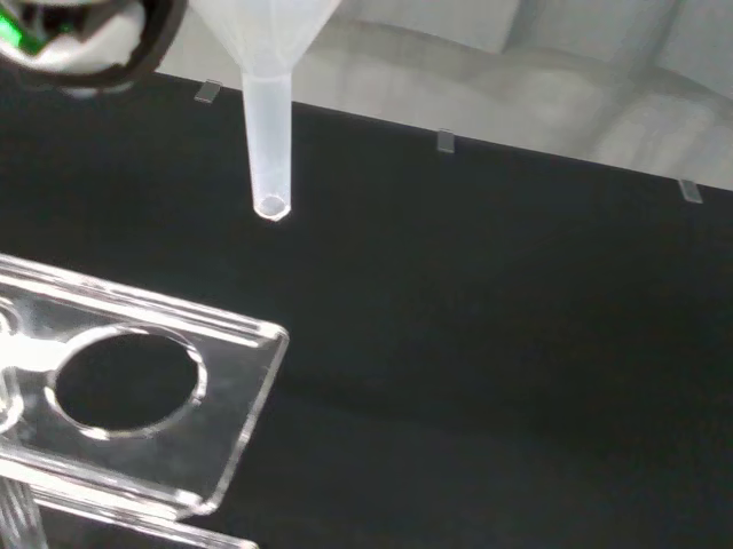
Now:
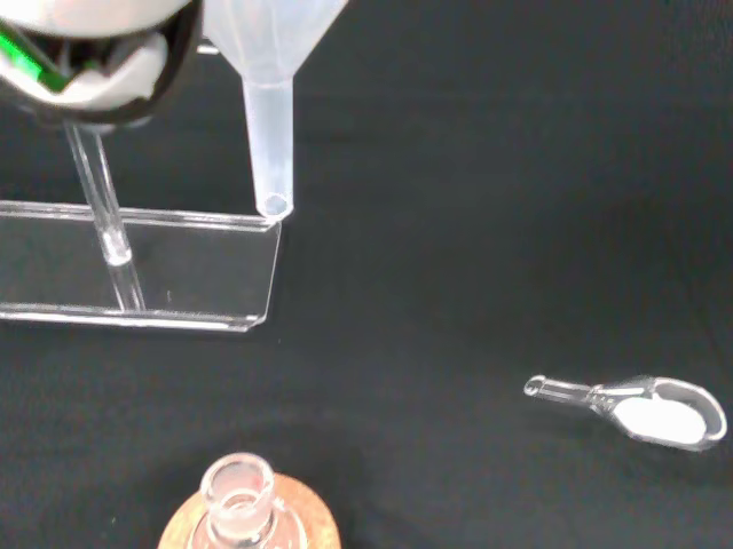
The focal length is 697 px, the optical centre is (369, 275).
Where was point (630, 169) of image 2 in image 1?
[716, 523]
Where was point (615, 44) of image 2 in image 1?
[709, 314]
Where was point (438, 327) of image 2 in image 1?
out of view
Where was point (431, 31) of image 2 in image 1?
[496, 260]
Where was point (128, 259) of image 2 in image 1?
out of view
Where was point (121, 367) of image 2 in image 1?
out of view
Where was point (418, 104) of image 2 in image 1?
[466, 368]
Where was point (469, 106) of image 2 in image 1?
[526, 382]
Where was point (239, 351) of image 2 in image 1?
out of view
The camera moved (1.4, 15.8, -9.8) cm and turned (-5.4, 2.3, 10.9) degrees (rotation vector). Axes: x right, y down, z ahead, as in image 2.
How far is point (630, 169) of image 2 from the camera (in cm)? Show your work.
In image 1: (716, 523)
Lens distortion: small
Corrected for the turn = (716, 523) rotated by (5.4, -2.3, -10.9) degrees = (707, 384)
Shift in y = 384 - 169 = 215 px
Pixels from centre = 384 - 275 = 109 px
Depth = (focal length * move down - pixels from centre * move ahead) / shift = (697 * 15.8 - 109 * (-9.8)) / 215 = (11012.6 - (-1068.2)) / 215 = 12080.8 / 215 = 56.2 cm
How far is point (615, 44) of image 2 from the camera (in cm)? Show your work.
In image 1: (709, 314)
Lens distortion: small
Corrected for the turn = (709, 314) rotated by (5.4, -2.3, -10.9) degrees = (671, 187)
Shift in y = 187 - 44 = 143 px
Pixels from centre = 187 - 275 = -88 px
Depth = (focal length * move down - pixels from centre * move ahead) / shift = (697 * 15.8 - (-88) * (-9.8)) / 143 = (11012.6 - 862.4) / 143 = 10150.2 / 143 = 71.0 cm
